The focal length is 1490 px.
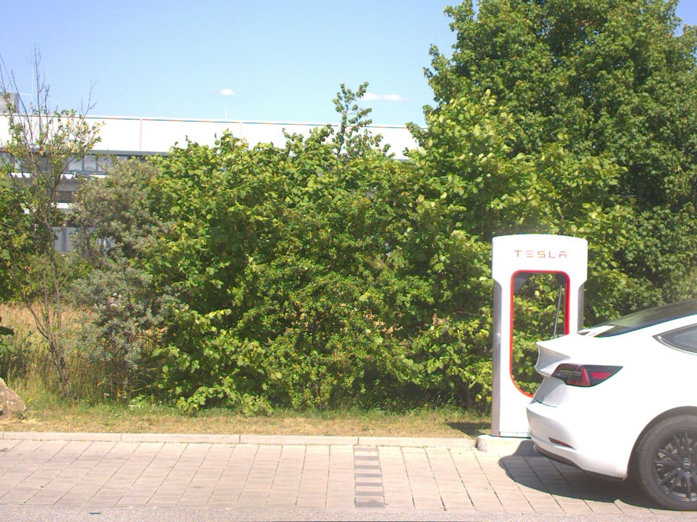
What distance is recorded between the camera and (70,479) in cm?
1100

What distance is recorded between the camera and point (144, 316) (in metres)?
15.5

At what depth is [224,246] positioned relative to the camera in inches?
572

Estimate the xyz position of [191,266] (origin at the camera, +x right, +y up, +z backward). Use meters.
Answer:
(-1.52, -0.06, -14.50)

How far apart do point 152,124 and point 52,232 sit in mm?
60625

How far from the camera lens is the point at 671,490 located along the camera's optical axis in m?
9.97

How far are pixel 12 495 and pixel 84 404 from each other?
15.8ft

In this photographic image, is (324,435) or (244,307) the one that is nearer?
(324,435)

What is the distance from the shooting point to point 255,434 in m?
13.1

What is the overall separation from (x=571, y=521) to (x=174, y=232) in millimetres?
6451

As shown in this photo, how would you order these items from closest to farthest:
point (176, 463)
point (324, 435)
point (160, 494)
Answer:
point (160, 494) < point (176, 463) < point (324, 435)

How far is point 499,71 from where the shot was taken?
58.1 ft

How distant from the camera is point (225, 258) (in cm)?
1521

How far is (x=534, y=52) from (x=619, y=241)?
3.50 metres

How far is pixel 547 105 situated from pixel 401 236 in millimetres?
3297

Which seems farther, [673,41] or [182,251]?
[673,41]

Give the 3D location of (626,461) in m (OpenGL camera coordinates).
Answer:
(1.87, -1.34, -10.05)

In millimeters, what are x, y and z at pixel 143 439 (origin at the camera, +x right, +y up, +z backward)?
(-1735, -1500, -12632)

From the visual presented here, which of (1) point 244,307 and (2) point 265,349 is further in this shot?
(1) point 244,307

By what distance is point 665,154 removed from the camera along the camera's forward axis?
16754mm

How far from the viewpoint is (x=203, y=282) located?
14404 millimetres

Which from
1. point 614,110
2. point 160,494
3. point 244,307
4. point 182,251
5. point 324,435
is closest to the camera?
point 160,494

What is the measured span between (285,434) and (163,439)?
1119 millimetres
